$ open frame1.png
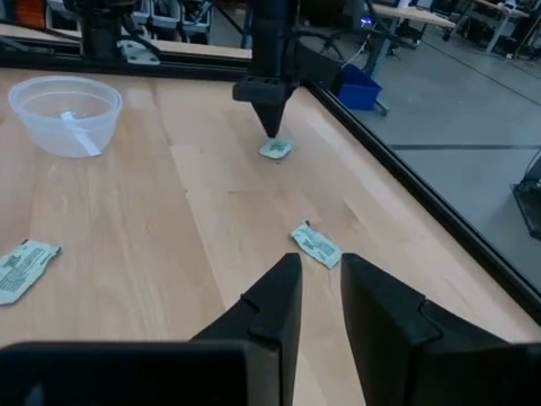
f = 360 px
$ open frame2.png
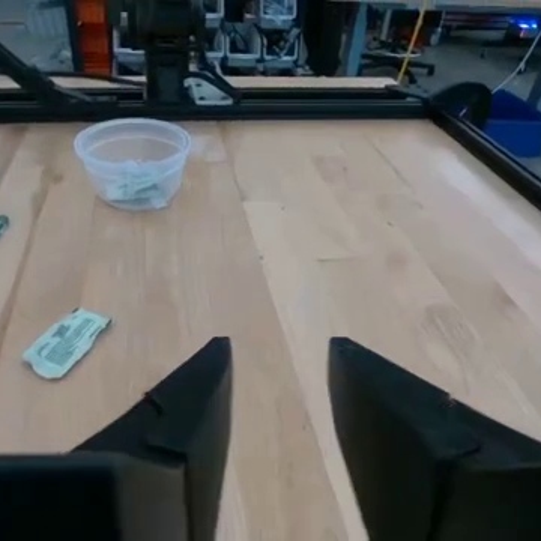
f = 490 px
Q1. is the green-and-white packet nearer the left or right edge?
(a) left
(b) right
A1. a

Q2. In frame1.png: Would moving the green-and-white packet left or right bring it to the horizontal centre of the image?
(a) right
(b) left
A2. a

